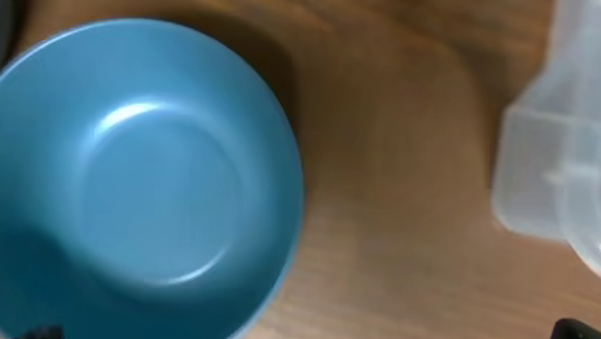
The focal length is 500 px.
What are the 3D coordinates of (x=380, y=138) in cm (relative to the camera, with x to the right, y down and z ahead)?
(4.6, -1.8, 29.2)

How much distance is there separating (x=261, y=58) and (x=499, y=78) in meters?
0.140

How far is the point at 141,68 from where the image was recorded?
0.271m

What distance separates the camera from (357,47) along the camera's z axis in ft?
0.983

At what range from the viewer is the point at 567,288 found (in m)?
0.276

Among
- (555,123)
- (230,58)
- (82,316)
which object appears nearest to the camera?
(230,58)

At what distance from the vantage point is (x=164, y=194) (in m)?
0.290

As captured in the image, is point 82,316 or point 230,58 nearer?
point 230,58

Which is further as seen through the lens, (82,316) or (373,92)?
(373,92)

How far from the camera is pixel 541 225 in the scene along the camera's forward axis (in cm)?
28.1

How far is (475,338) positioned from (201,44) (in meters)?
0.212

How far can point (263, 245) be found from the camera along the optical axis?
0.865ft

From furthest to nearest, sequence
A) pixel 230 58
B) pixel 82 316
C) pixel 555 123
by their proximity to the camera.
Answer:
pixel 555 123 > pixel 82 316 > pixel 230 58

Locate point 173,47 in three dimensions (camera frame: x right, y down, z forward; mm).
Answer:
(-64, -61, 251)

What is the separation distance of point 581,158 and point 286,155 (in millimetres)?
127

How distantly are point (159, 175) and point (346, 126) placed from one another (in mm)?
113

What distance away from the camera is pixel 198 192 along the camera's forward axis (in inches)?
11.38

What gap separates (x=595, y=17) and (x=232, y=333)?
0.601 ft

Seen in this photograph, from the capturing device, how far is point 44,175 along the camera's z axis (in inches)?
11.11

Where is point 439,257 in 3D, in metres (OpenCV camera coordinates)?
(0.078, 0.049, 0.282)

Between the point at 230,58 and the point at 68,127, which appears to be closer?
the point at 230,58

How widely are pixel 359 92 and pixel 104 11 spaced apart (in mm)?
166

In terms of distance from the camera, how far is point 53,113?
0.272m
